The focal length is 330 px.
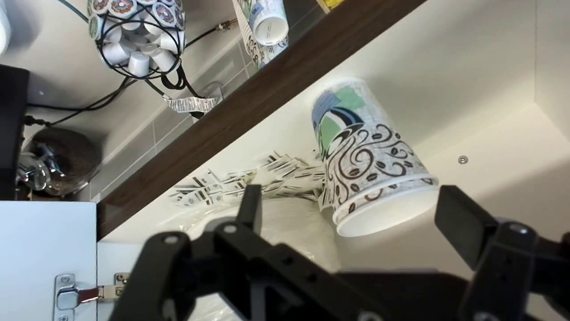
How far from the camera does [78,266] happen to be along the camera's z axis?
410mm

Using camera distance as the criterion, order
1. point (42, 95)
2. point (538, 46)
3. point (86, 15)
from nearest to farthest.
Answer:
point (538, 46), point (86, 15), point (42, 95)

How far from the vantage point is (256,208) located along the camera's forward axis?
0.136 meters

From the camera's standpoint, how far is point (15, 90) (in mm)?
872

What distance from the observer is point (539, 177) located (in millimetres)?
442

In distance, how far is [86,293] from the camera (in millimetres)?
399

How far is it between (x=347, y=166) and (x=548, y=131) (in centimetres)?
36.5

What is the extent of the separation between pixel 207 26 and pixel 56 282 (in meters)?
0.701

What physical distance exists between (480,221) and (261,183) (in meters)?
0.317

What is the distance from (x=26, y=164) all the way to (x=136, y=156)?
0.337 m

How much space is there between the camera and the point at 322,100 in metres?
0.299

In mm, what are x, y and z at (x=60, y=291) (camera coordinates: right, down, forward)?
(-269, 154, 387)

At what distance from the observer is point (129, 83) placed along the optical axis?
3.383ft

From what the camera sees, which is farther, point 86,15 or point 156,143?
point 156,143

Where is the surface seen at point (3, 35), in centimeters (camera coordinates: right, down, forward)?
(-64.5, -28.6, 74.1)

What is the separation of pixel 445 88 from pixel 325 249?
0.246 m

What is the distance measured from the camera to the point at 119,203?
1.436ft

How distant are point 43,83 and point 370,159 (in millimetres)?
1093

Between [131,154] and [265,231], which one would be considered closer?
[265,231]

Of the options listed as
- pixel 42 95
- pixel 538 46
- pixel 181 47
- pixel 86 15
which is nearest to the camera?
pixel 538 46

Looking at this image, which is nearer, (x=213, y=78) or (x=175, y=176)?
(x=175, y=176)

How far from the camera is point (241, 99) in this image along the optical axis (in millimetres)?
344

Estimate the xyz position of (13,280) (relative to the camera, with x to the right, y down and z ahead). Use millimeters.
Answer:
(-312, 135, 372)
